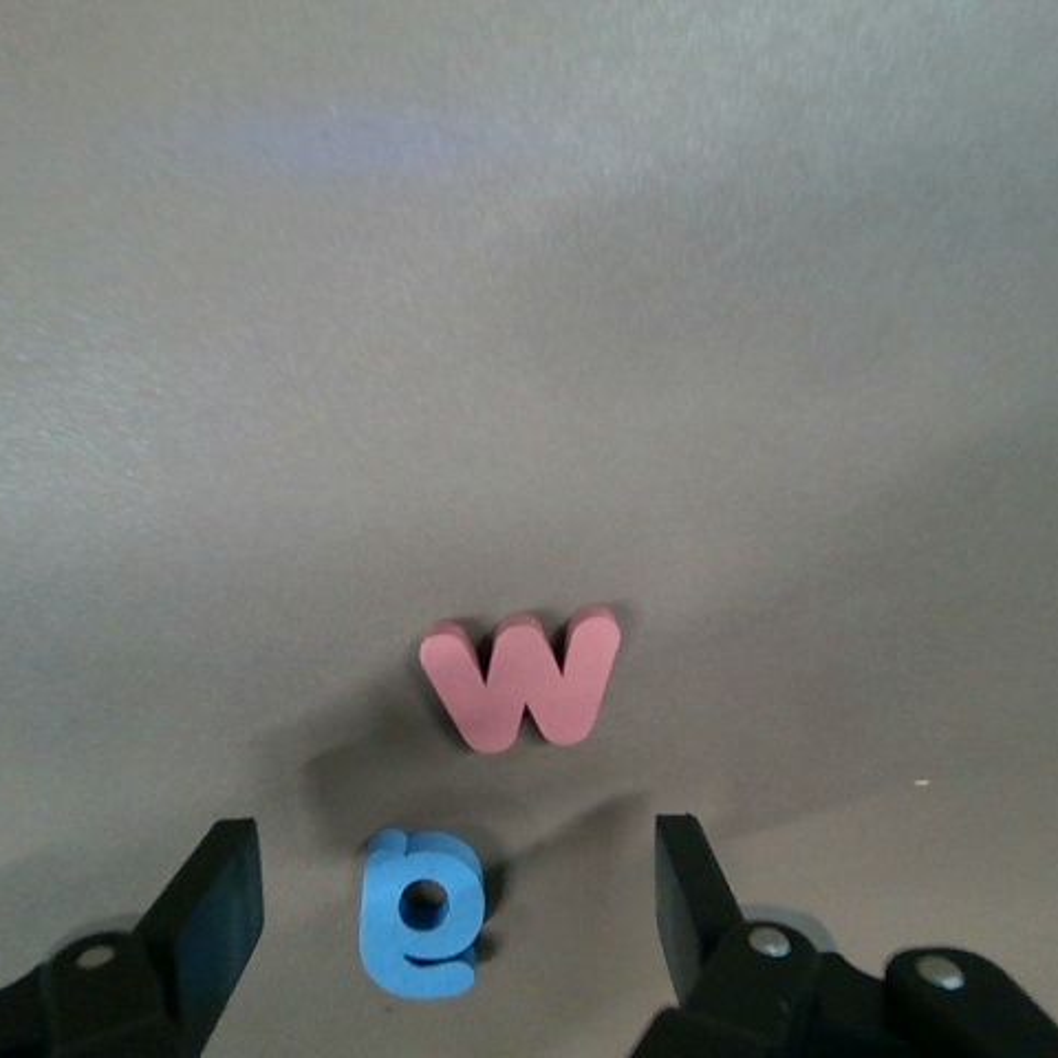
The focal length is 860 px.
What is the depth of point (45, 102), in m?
0.14
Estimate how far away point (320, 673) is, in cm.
15.6
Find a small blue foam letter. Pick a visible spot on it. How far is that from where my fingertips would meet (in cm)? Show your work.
Where the fingertips would meet: pixel (458, 843), depth ≈ 16.4 cm
Small blue foam letter: pixel (417, 942), depth ≈ 15.8 cm
Ahead = object depth − fingertip depth = 15.8 − 16.4 = -0.6 cm
Right of the fingertips ≈ -0.7 cm
Down from the fingertips ≈ 1.6 cm
Straight-line distance = √(ahead² + right² + down²) = √((-0.6)² + (-0.7)² + 1.6²) = 1.8 cm
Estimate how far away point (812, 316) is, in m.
0.15
